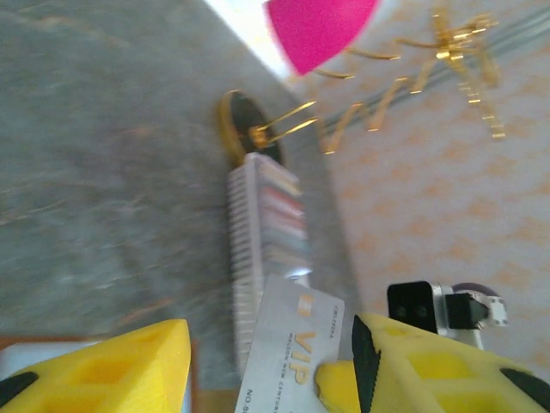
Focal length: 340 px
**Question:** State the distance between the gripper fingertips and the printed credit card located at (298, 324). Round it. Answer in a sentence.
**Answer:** The straight-line distance between the gripper tips and the printed credit card located at (298, 324) is 9 centimeters.

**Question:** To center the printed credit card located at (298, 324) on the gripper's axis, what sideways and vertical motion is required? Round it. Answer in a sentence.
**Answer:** The gripper should go 1 centimeter to the right and 6 centimeters down.

